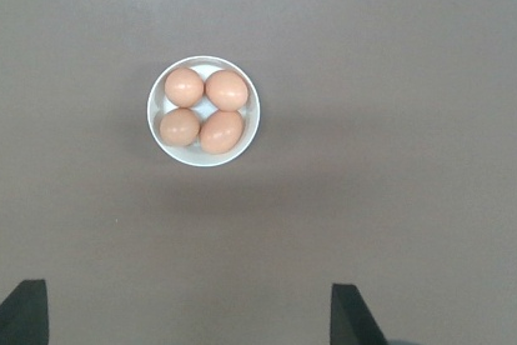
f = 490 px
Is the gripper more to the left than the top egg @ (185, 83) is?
nope
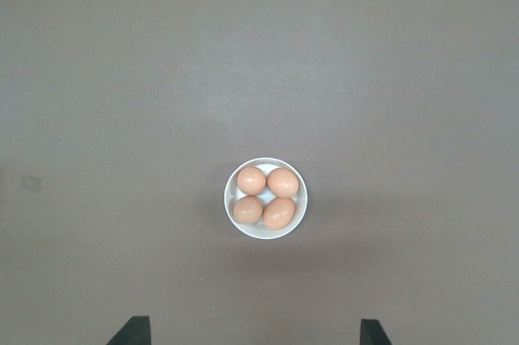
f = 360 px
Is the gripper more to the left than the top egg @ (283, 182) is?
yep
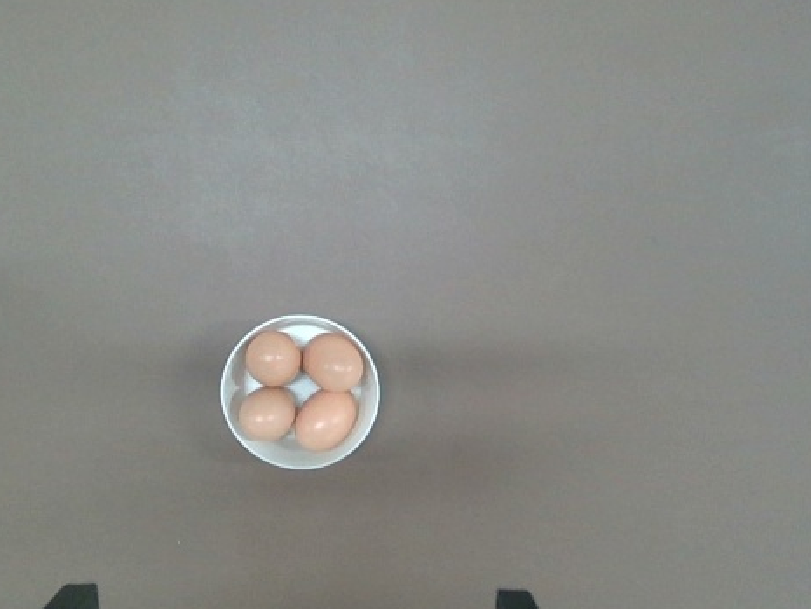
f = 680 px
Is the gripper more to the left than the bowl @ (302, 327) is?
nope
